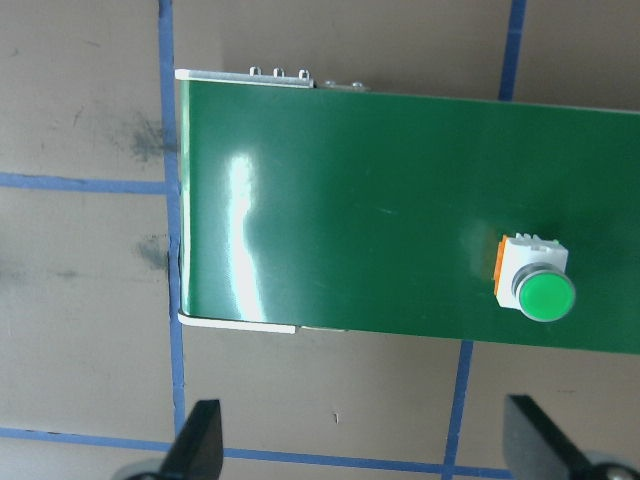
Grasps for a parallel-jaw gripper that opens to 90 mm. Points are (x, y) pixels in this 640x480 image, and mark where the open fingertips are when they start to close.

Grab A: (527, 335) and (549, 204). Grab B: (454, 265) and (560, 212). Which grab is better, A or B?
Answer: A

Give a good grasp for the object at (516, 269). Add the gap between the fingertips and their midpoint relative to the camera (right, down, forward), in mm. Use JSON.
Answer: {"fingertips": [[480, 269], [570, 273]], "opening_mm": 54, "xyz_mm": [119, 21, 276]}

